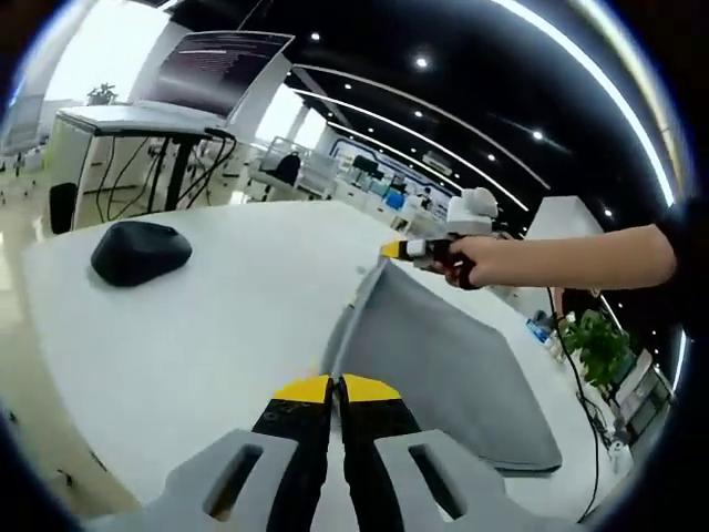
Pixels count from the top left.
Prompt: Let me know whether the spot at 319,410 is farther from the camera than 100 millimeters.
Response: No.

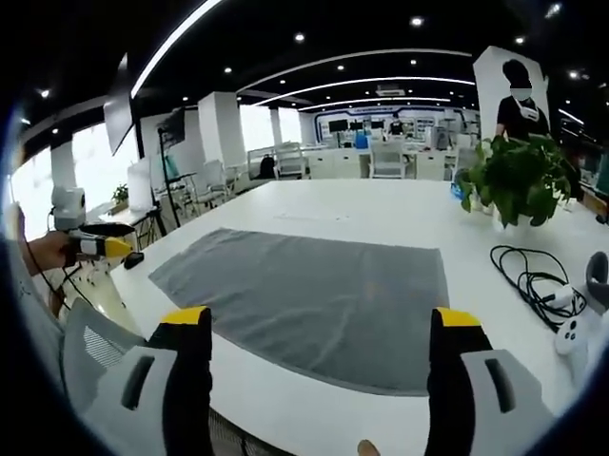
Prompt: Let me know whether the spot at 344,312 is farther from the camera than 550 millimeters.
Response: No.

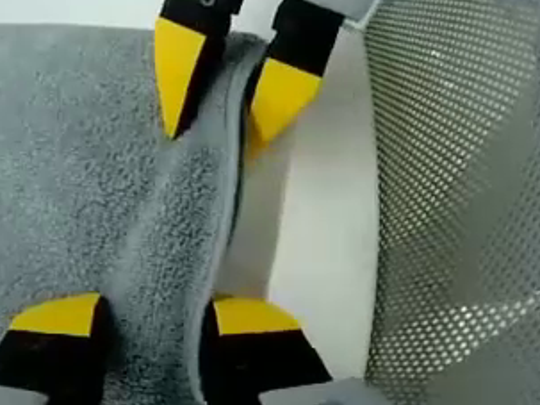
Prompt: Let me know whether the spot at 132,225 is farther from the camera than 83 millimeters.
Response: Yes.

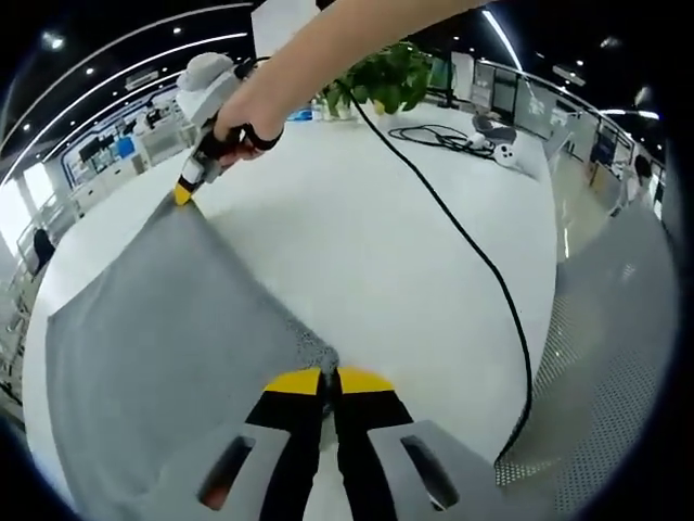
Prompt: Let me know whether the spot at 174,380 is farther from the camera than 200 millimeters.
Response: No.

